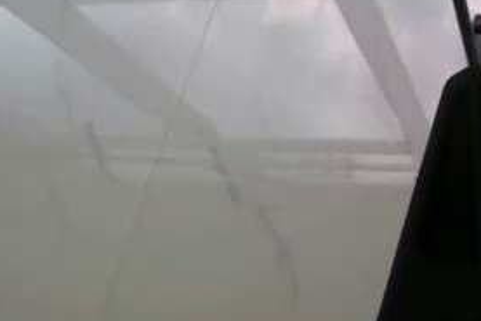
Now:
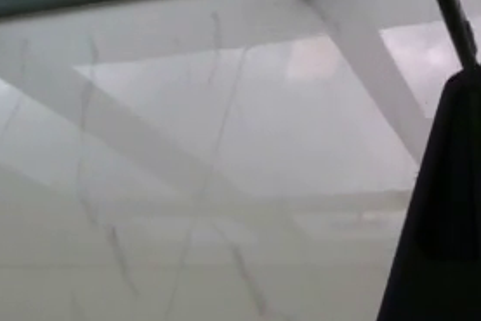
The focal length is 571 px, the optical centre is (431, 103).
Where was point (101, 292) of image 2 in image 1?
[77, 180]
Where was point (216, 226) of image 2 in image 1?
[194, 124]
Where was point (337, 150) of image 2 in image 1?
[317, 59]
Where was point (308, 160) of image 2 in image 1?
[287, 67]
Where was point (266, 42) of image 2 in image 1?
out of view
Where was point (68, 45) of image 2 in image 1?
out of view
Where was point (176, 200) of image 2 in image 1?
[155, 99]
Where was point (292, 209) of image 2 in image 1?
[269, 111]
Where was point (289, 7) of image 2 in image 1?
out of view
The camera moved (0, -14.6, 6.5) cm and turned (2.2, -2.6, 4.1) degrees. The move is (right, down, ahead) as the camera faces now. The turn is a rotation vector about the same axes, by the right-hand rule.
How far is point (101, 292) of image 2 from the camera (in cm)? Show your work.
Match in image 1: (77, 180)
Lens distortion: small
With the camera's turn undone = (77, 180) rotated by (-2.2, 2.6, -4.1) degrees = (117, 224)
Disparity in y = 224 - 292 = -68 px
Pixels from centre = 224 - 103 = 121 px
Depth = (focal length * move down - pixels from centre * move ahead) / disparity = (571 * (-14.6) - 121 * 6.5) / (-68) = (-8336.6 - 786.5) / (-68) = -9123.1 / (-68) = 134.2 cm
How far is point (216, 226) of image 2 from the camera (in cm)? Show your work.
Match in image 1: (194, 124)
Lens distortion: small
With the camera's turn undone = (194, 124) rotated by (-2.2, 2.6, -4.1) degrees = (226, 161)
Disparity in y = 161 - 226 = -65 px
Pixels from centre = 161 - 103 = 58 px
Depth = (focal length * move down - pixels from centre * move ahead) / disparity = (571 * (-14.6) - 58 * 6.5) / (-65) = (-8336.6 - 377) / (-65) = -8713.6 / (-65) = 134.1 cm
